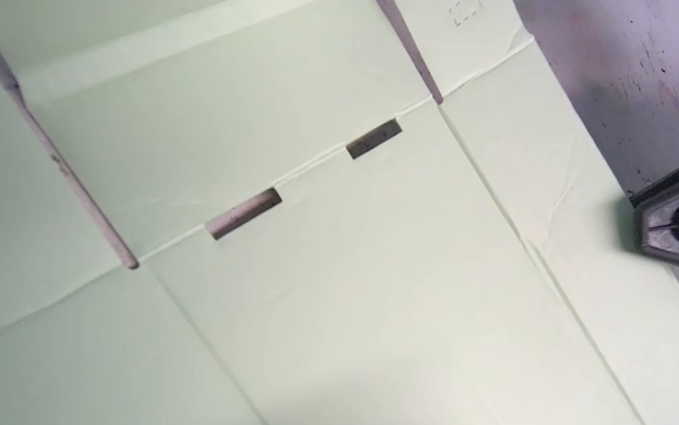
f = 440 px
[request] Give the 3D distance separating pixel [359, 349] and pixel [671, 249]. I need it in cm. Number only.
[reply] 10.9
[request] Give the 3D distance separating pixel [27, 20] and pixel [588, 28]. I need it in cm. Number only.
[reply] 28.6
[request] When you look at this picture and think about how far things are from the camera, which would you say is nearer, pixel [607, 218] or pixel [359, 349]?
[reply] pixel [359, 349]
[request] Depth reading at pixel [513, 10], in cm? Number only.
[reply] 18.1
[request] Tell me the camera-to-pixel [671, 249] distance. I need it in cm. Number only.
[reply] 13.3
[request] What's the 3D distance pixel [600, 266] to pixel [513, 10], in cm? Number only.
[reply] 9.9
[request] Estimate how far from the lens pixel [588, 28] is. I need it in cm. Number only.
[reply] 28.4
